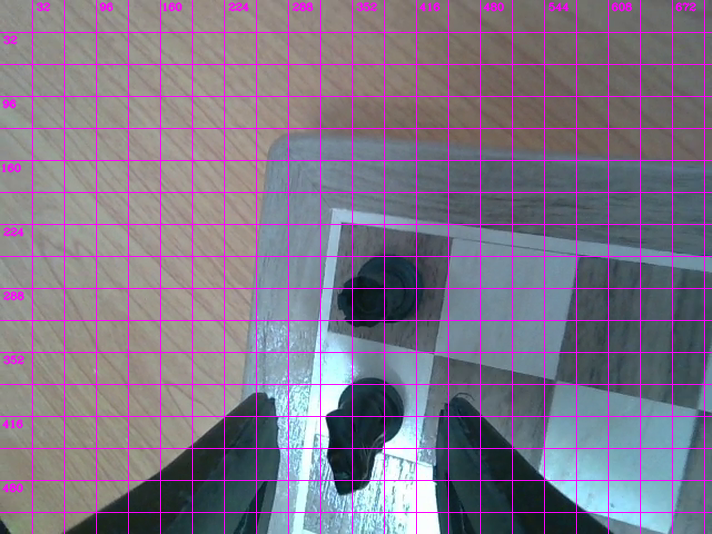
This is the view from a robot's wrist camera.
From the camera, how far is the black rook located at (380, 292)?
8.9cm
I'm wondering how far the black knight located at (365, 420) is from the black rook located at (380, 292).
3.5cm
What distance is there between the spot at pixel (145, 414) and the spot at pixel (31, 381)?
6.2cm
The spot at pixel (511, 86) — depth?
12.6cm
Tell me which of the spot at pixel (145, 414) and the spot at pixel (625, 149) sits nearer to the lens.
The spot at pixel (625, 149)
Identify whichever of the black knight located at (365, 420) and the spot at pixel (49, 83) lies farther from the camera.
The spot at pixel (49, 83)
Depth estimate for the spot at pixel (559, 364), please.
10.4cm
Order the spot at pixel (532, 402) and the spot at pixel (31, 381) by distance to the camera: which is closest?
The spot at pixel (532, 402)
